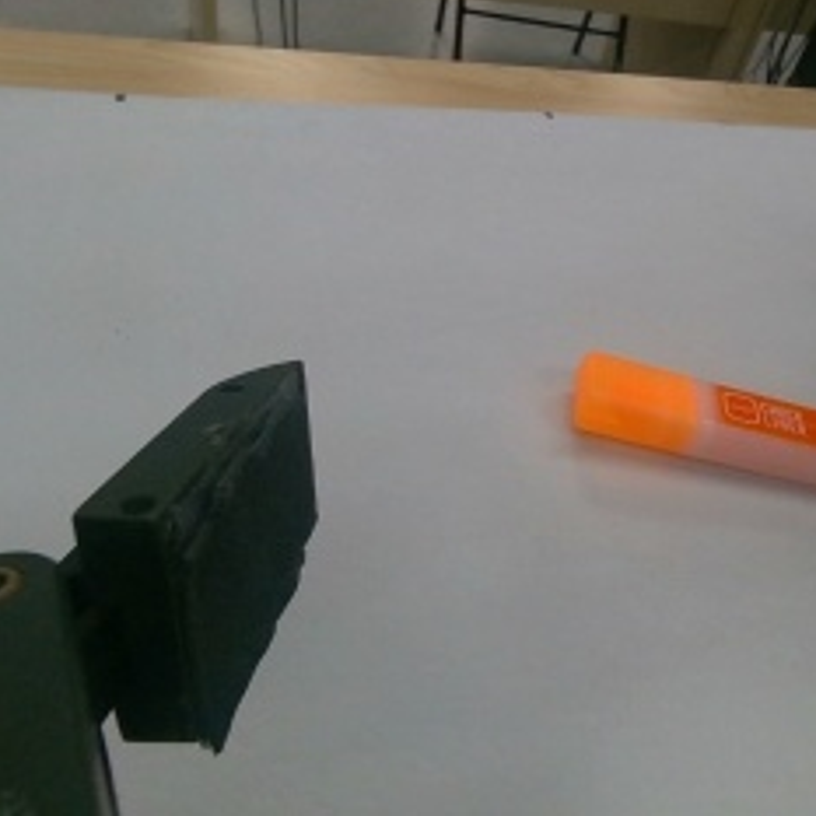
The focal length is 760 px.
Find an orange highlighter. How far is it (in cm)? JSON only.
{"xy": [646, 404], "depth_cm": 23.3}
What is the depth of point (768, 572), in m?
0.220
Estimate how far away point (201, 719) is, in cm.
6.6
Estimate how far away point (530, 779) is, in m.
0.166
